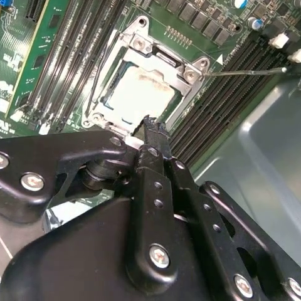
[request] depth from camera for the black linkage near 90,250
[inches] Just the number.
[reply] 2.4
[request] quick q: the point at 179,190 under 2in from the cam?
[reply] Nope
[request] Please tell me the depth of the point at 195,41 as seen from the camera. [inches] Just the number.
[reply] 7.3
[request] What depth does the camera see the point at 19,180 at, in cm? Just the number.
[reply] 6.5
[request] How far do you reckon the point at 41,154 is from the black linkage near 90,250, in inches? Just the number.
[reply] 1.4
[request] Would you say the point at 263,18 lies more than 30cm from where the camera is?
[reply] Nope
